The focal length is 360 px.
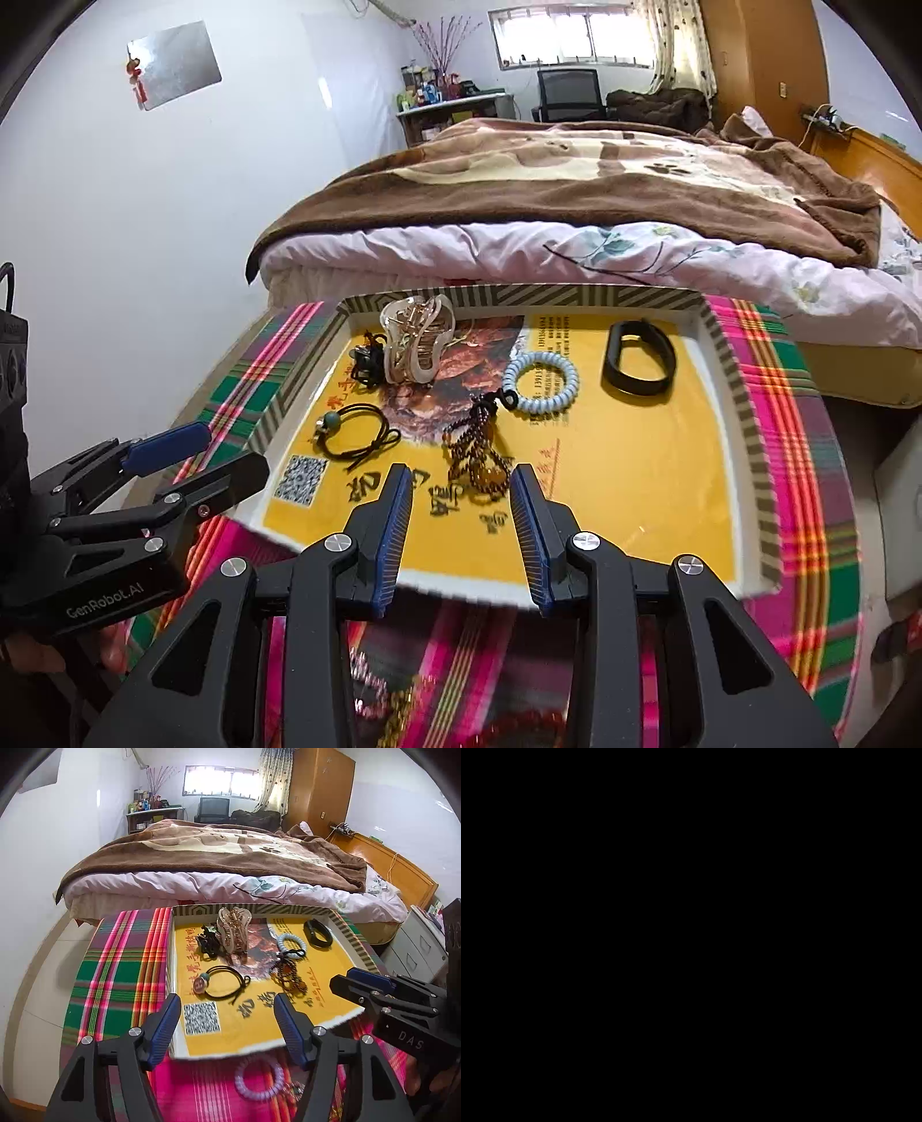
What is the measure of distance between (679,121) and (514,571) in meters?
2.410

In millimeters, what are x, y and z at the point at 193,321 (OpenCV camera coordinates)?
(-1021, -250, 1077)

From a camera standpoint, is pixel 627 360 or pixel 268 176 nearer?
pixel 627 360

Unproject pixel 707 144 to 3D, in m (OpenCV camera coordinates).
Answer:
(1.181, -1.150, 1.055)

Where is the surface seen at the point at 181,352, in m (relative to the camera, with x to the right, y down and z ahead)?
(-1.050, -0.125, 1.045)

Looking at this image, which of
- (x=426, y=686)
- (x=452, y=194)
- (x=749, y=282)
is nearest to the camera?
(x=426, y=686)

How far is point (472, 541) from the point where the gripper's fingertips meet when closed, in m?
0.068

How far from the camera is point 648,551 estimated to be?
0.151 metres

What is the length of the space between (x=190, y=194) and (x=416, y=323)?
1.369 meters

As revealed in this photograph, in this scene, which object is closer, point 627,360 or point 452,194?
point 627,360

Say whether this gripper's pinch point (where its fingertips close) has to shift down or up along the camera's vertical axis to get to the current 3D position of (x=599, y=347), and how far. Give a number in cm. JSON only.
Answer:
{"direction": "up", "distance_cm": 6.6}

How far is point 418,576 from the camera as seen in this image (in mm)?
170

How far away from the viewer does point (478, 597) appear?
0.517ft

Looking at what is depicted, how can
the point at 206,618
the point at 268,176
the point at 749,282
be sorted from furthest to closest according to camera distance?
1. the point at 268,176
2. the point at 749,282
3. the point at 206,618

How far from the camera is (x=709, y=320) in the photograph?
21.5cm

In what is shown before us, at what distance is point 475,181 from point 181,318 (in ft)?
3.749

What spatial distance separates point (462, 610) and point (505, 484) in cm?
7.5

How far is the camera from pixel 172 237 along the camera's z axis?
0.897 meters

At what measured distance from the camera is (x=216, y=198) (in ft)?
3.346

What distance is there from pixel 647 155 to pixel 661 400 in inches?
42.15

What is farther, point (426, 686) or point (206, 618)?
point (426, 686)

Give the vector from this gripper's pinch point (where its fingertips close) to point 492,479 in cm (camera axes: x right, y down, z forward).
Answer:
(1.8, 1.7, 6.7)

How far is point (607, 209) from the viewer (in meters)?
0.533

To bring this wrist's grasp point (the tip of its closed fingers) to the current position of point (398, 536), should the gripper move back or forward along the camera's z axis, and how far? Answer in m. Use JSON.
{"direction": "back", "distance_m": 0.038}

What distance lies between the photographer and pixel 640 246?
17.95 inches

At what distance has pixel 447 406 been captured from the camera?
24.5 centimetres

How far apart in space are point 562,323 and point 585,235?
0.993 ft
